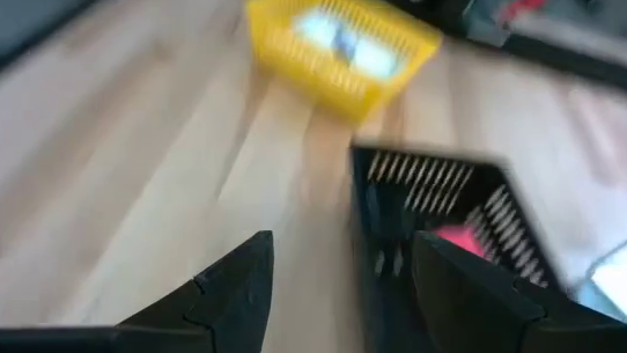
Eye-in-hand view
Between point x=197, y=145 and point x=375, y=338, the greater distance from the camera belongs to point x=197, y=145.
In this image, the depth of point x=0, y=51 is roughly 12 inches.
In this image, the depth of point x=510, y=237 is roughly 9 inches.
Of point x=614, y=242 and point x=238, y=243, the more distant from the viewpoint is point x=614, y=242.
Measured point to point, point x=375, y=338 and point x=197, y=145 are 7 inches apart.
